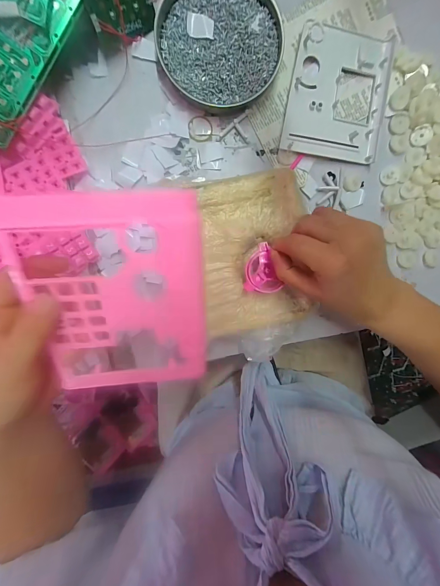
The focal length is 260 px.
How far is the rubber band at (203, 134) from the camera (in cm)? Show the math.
Opposite edges: (200, 115), (200, 142)
Real size ≈ 3.2 cm
Size in pixels = 142 − 115 = 27 px
Depth = focal length × real size ÷ size in pixels = 260 × 3.2 ÷ 27 = 30.8 cm
